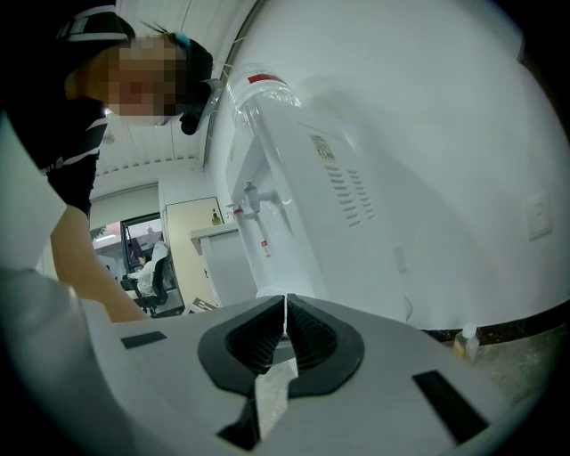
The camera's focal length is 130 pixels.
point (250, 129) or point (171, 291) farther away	point (171, 291)
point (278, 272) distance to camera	30.8 centimetres
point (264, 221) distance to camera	30.8 centimetres
